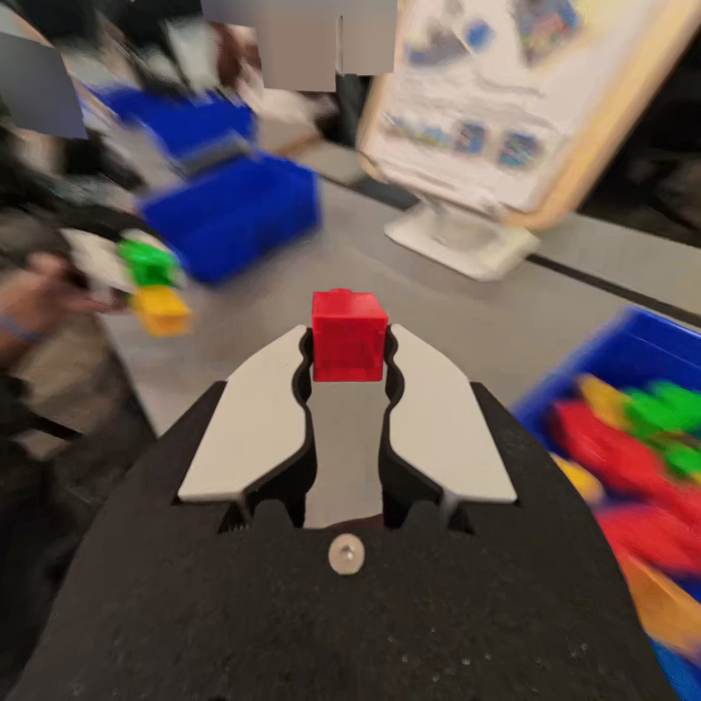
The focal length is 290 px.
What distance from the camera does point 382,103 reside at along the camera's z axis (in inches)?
17.74

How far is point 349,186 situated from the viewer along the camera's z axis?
2.386 feet

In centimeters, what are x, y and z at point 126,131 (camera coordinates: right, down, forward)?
(-91.4, -89.2, 119.9)

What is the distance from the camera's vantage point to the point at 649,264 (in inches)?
17.69

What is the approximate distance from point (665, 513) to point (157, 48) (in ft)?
14.87

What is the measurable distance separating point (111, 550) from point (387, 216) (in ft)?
2.17

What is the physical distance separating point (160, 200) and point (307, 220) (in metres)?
0.28

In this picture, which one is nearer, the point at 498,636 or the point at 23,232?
the point at 498,636

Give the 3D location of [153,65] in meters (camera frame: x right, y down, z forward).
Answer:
(-1.962, -2.840, 2.935)

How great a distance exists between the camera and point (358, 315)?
120mm

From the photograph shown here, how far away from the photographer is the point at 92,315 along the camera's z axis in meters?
1.67

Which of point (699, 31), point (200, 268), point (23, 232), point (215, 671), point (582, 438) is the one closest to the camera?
point (215, 671)

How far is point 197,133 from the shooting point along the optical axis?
0.85 metres

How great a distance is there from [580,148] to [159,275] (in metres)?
0.45

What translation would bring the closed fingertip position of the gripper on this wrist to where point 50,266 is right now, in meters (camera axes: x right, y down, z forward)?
(-0.316, -0.079, 0.168)

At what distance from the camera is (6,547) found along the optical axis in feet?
0.98

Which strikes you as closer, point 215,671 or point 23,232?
point 215,671

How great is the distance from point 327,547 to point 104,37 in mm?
2665

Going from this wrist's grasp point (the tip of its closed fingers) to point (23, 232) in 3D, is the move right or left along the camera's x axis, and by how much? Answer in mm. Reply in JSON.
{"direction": "left", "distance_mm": 2446}

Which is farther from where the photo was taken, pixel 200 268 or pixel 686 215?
pixel 686 215

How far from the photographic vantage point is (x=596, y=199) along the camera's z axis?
1.75 metres

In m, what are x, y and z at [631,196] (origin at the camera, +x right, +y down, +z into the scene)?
(1.550, -0.851, 1.623)

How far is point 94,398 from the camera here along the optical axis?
51.62 inches

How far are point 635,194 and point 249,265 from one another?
214.9 cm

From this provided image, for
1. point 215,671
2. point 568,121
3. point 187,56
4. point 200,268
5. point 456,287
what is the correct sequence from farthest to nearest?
point 187,56 → point 200,268 → point 456,287 → point 568,121 → point 215,671

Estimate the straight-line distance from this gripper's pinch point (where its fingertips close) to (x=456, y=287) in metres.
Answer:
0.38

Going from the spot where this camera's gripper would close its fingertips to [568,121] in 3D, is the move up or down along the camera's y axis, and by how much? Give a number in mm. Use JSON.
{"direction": "up", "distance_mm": 229}
